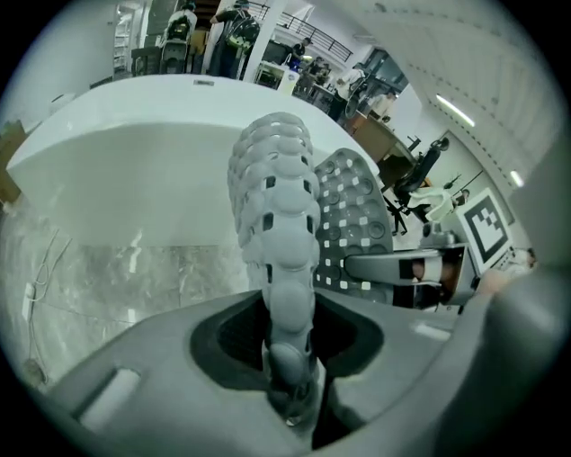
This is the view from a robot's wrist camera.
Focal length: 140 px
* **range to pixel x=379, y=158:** 109.2 cm
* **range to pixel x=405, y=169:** 132.9 cm
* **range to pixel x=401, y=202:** 137.3 cm
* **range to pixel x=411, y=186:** 121.6 cm
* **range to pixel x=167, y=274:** 47.3 cm
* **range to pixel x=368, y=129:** 111.1 cm
